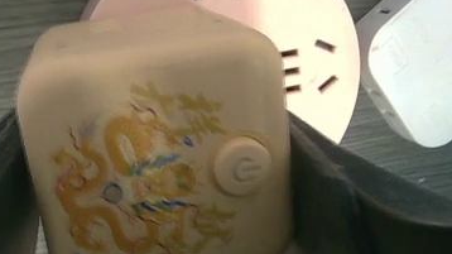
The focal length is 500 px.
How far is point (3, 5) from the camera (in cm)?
17.2
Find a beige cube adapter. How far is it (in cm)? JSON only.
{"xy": [154, 118], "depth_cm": 9.6}
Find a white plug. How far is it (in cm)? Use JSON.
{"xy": [436, 67], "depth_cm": 20.1}
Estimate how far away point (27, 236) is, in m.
0.12
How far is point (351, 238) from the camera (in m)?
0.08
